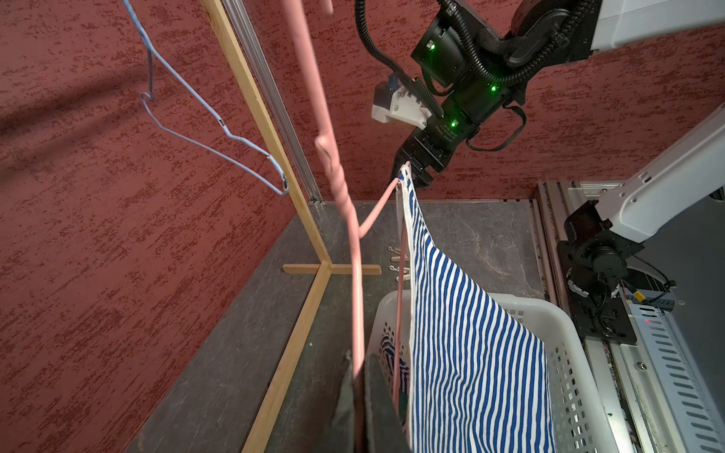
When pixel 465,230 and pixel 418,101 are compared by camera distance, the farther is pixel 465,230.
Measured from the camera, pixel 312,170 is 0.94 meters away.
Pixel 659,271 is at a depth of 0.44 meters.
The camera is separated from pixel 549,171 by 0.66 meters.
Pixel 288,416 sits 0.44 meters from the camera.
Seen from the camera, pixel 235,306 lies at a depth of 0.66 meters.
The distance from pixel 418,101 to pixel 312,170 is 0.66 meters.
